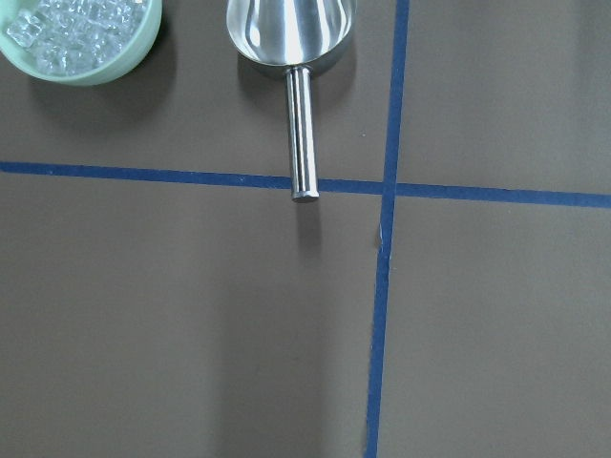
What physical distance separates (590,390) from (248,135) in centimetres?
32.0

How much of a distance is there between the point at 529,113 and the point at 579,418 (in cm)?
22.7

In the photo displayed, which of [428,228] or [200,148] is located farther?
[200,148]

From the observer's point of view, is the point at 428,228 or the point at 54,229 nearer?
the point at 428,228

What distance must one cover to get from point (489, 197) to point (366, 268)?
0.11 m

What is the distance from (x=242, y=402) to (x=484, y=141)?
10.85 inches

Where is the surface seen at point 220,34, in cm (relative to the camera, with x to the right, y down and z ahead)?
(-7.2, -16.0, 36.7)

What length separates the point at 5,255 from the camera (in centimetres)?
38.0

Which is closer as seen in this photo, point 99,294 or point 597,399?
point 597,399

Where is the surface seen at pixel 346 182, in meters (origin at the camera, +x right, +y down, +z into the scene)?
(0.031, -0.035, 0.347)

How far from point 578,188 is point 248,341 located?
0.28m

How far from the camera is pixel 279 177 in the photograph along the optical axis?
35.4 centimetres

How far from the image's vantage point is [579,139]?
0.33 metres

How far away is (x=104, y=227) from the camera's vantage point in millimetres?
370

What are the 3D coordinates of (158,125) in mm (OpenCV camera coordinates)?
(-124, -85, 369)

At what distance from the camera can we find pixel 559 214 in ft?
1.07

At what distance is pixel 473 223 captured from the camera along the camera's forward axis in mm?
333

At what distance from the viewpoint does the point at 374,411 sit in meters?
0.33

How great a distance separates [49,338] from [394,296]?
0.29 meters

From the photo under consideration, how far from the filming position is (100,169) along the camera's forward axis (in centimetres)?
37.3

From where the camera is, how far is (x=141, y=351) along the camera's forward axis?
36.0 centimetres
